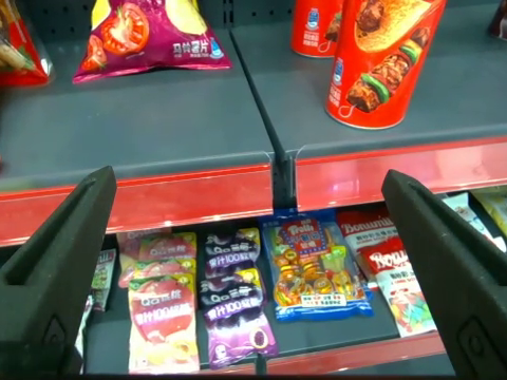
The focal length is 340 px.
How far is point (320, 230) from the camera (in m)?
0.68
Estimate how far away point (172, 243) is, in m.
0.71
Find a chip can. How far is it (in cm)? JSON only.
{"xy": [389, 26], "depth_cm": 23.2}
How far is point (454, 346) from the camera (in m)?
0.09
